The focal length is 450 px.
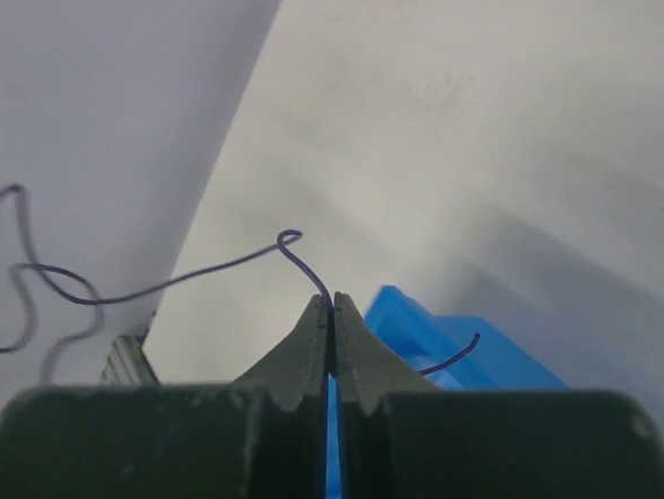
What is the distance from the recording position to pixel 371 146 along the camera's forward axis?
1.275 ft

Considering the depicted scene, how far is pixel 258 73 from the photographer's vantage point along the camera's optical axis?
20.34 inches

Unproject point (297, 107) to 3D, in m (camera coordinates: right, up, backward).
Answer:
(-0.036, 0.147, -0.463)

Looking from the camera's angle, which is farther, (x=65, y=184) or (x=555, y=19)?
(x=65, y=184)

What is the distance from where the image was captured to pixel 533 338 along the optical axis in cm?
28.2

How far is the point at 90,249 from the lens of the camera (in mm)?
597

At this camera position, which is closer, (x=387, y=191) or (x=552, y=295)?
(x=552, y=295)

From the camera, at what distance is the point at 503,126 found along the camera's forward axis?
310mm

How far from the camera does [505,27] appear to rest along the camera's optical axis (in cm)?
31.7

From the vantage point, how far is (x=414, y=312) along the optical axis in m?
0.216

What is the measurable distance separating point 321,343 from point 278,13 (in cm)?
50.2

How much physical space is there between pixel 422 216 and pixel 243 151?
0.851 feet

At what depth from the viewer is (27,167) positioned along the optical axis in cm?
50.2

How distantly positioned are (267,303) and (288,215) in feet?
0.304

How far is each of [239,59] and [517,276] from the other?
470 millimetres

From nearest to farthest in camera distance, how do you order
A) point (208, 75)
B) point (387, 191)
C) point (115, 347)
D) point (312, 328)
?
point (312, 328) < point (387, 191) < point (208, 75) < point (115, 347)

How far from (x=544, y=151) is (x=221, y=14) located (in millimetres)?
439

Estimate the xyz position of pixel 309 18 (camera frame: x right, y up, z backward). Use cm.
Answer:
(-2.3, 24.2, -46.5)

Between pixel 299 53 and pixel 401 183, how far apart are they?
208mm

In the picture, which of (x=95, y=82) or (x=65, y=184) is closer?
(x=95, y=82)

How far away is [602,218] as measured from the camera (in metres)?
0.262

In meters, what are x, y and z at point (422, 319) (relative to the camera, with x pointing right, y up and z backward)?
(0.043, -0.033, -0.213)

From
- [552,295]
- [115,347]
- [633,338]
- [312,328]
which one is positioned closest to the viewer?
[312,328]
